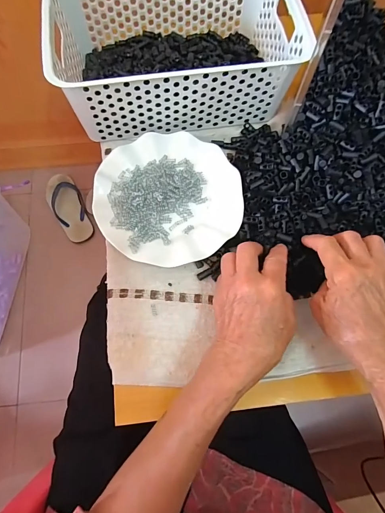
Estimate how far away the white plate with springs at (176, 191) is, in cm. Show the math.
Edge pixels: (92, 199), (243, 199)
True size ≈ 19.4 cm
Size in the image = 243 - 92 = 151 px
Focal length ≈ 310 px
Depth = focal length * true size / size in the image = 310 * 19.4 / 151 = 39.8 cm
